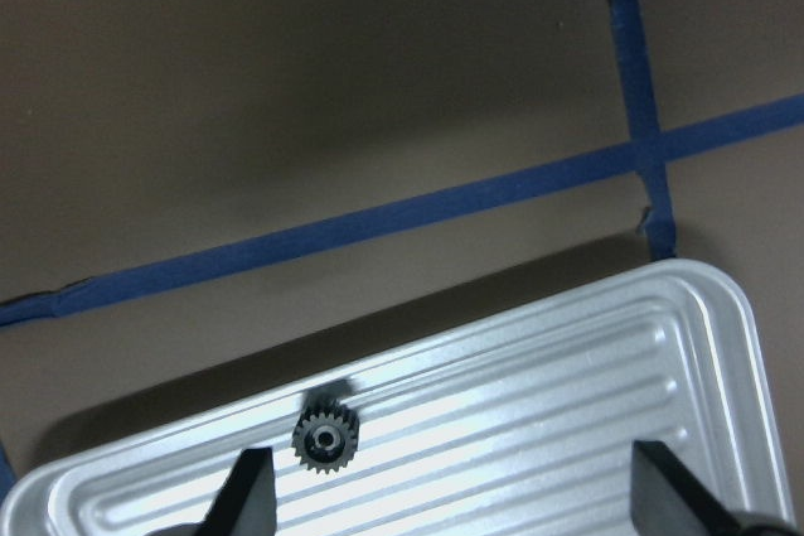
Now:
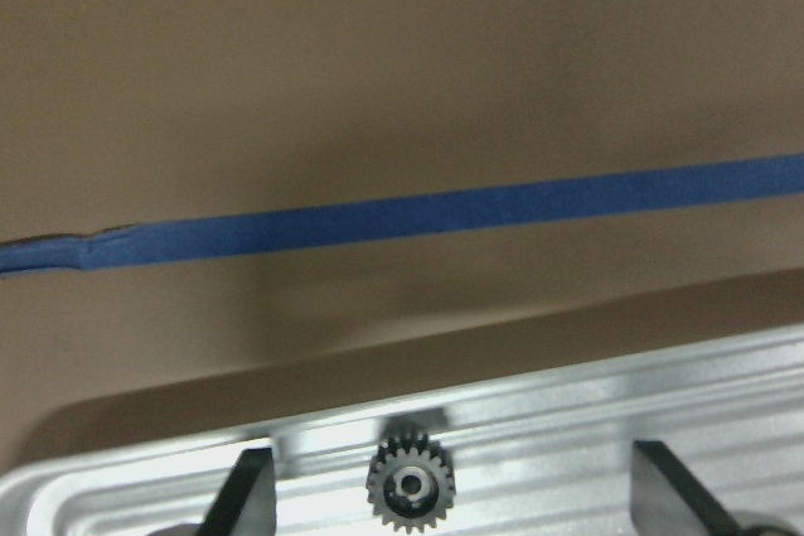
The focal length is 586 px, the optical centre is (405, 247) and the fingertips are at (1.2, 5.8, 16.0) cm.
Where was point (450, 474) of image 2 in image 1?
[351, 427]
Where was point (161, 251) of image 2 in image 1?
[114, 294]
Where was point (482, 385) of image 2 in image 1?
[368, 359]
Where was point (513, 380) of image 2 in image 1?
[391, 352]
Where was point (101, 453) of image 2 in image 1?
[95, 448]
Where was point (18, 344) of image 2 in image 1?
[17, 379]
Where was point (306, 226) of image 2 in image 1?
[219, 260]
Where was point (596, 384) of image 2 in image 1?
[456, 345]
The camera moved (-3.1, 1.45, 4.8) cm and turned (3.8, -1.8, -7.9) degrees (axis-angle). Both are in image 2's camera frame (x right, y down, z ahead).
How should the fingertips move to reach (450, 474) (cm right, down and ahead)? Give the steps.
In image 1: (351, 427)
Lens distortion: small
With the camera's turn undone = (351, 427) rotated by (-3.8, 1.8, 7.9) degrees = (341, 462)
Disparity in x = 341 - 450 = -109 px
Pixels from centre = 341 - 405 = -64 px
Depth = (focal length · move right - pixels from centre · move ahead) / disparity = (586 · (-3.1) - (-64) · 4.8) / (-109) = (-1816.6 - (-307.2)) / (-109) = -1509.4 / (-109) = 13.8 cm
Right of the camera = (x - centre x) · depth / focal length = (450 - 405) · 13.8 / 586 = 1.1 cm
Down from the camera = (y - centre y) · depth / focal length = (474 - 247) · 13.8 / 586 = 5.3 cm
From the fingertips = (right, down, depth) - fingertips = (1.1, 5.3, 13.8) - (1.2, 5.8, 16.0) = (-0.1, -0.5, -2.2) cm
Between the fingers? yes
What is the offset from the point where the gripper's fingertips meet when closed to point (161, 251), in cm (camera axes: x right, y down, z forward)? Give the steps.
In image 1: (114, 294)
Lens distortion: small
With the camera's turn undone = (114, 294) rotated by (-3.8, 1.8, 7.9) degrees = (129, 293)
Disparity in y = 293 - 251 = 42 px
Pixels from centre = 293 - 247 = 46 px
Depth = (focal length · move down - pixels from centre · move ahead) / disparity = (586 · 1.45 - 46 · 4.8) / 42 = (849.7 - 220.8) / 42 = 628.9 / 42 = 15.0 cm
Right of the camera = (x - centre x) · depth / focal length = (161 - 405) · 15.0 / 586 = -6.2 cm
Down from the camera = (y - centre y) · depth / focal length = (251 - 247) · 15.0 / 586 = 0.1 cm
From the fingertips = (right, down, depth) - fingertips = (-6.2, 0.1, 15.0) - (1.2, 5.8, 16.0) = (-7.4, -5.7, -1.0) cm
Between the fingers? no
